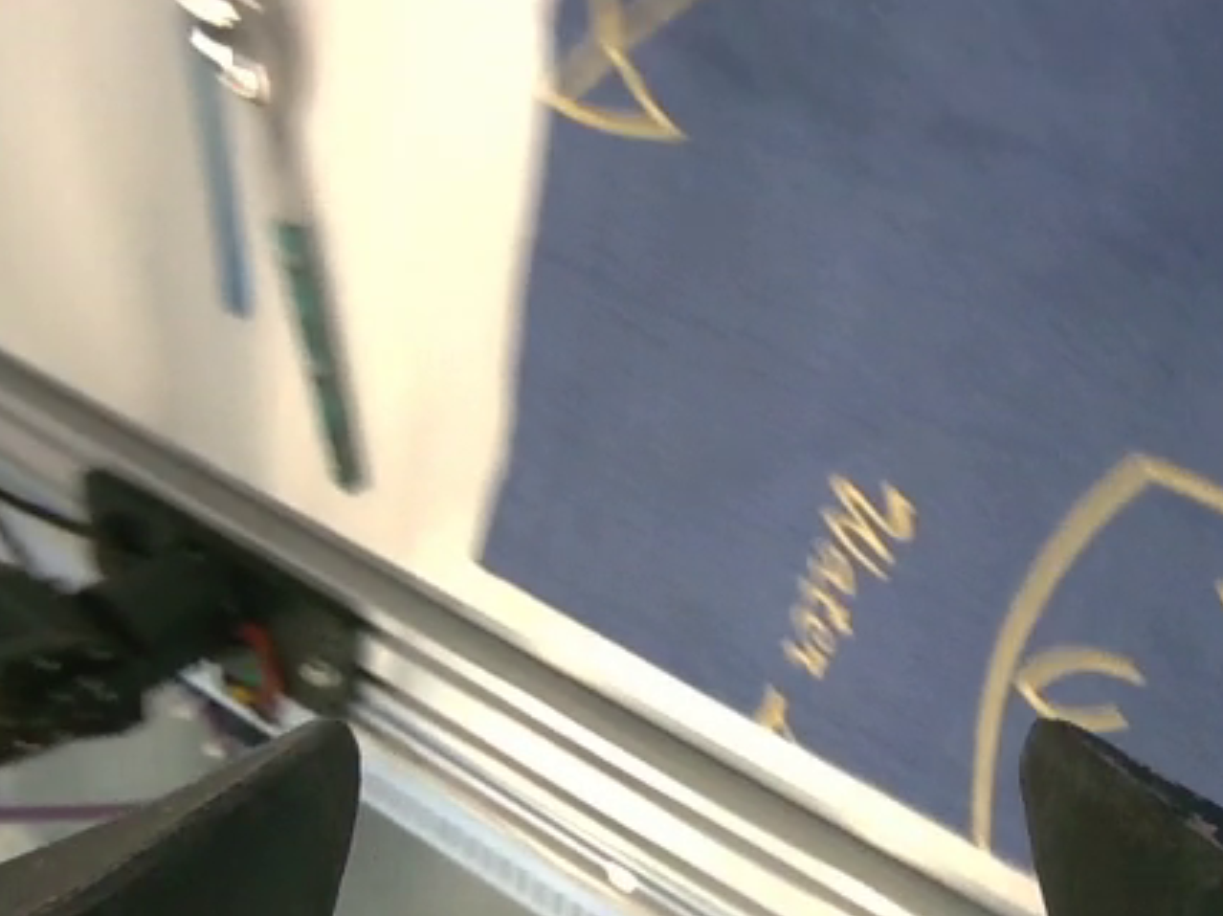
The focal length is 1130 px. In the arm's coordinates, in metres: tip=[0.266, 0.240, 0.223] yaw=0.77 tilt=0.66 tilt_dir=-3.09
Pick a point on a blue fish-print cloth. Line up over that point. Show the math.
Blue fish-print cloth: pixel (1100, 328)
Where the gripper would land: (1069, 369)
Offset right in the picture ≈ 0.007 m
Offset up in the picture ≈ 0.011 m
Picture right, in the arm's axes = (cos(yaw), sin(yaw)) = (cos(0.77), sin(0.77)) = (0.718, 0.696)
Picture up, in the arm's axes = (-sin(yaw), cos(yaw)) = (-0.696, 0.718)
Move = offset right × picture right + offset up × picture up = 0.007 × (0.718, 0.696) + 0.011 × (-0.696, 0.718) = (-0.003, 0.013) m
Target = tip + move = (0.266, 0.240) + (-0.003, 0.013) = (0.263, 0.253) m
Length of the move = √((-0.003)² + 0.013²) = 0.013 m
Lined up before the move (within 0.02 m)? 0.013 < 0.02, so yes
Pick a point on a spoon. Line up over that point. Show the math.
Spoon: pixel (233, 33)
Where the gripper would land: (1069, 369)
Offset right in the picture ≈ -0.312 m
Offset up in the picture ≈ 0.080 m
Picture right, in the arm's axes = (cos(yaw), sin(yaw)) = (cos(0.77), sin(0.77)) = (0.718, 0.696)
Picture up, in the arm's axes = (-sin(yaw), cos(yaw)) = (-0.696, 0.718)
Move = offset right × picture right + offset up × picture up = -0.312 × (0.718, 0.696) + 0.080 × (-0.696, 0.718) = (-0.280, -0.160) m
Target = tip + move = (0.266, 0.240) + (-0.280, -0.160) = (-0.014, 0.080) m
Length of the move = √((-0.280)² + (-0.160)²) = 0.322 m
Lined up before the move (within 0.02 m)? 0.322 ≥ 0.02, so no
